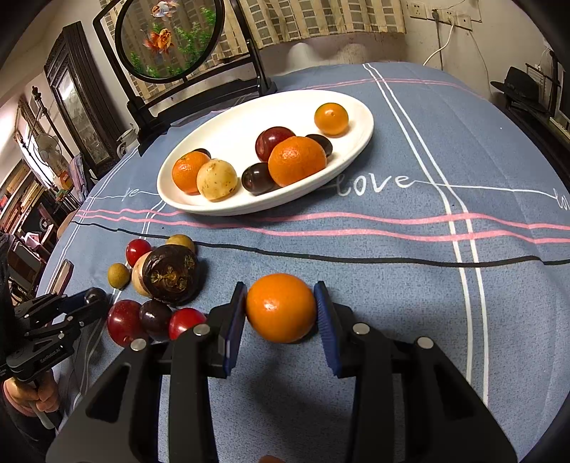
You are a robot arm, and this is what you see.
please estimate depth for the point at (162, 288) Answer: about 13.4 centimetres
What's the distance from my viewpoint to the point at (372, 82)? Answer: about 29.4 centimetres
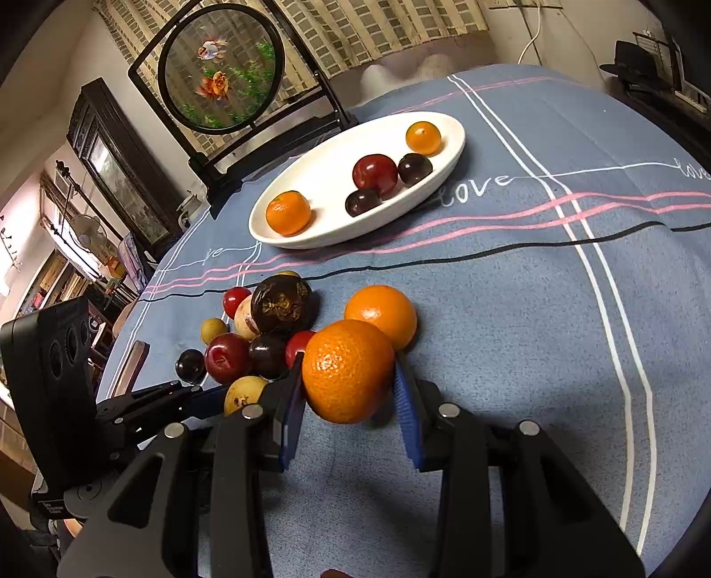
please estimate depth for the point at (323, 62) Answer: about 71.9 centimetres
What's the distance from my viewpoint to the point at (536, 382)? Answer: about 9.9 centimetres
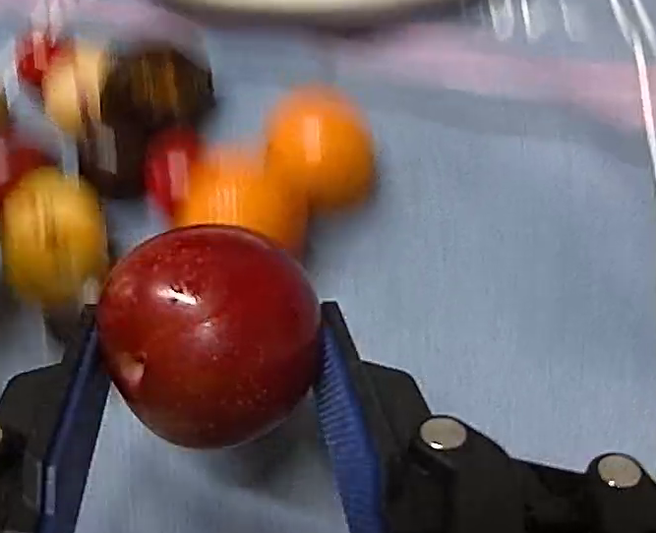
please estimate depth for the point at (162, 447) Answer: about 16.4 centimetres
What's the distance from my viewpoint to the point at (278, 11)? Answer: about 24.3 centimetres
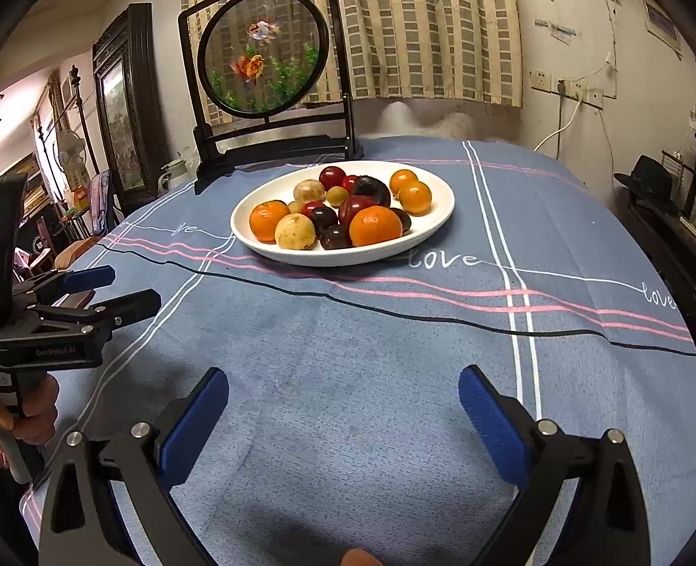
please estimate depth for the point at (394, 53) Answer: about 79.2 centimetres
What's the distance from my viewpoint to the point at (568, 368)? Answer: about 13.6 centimetres
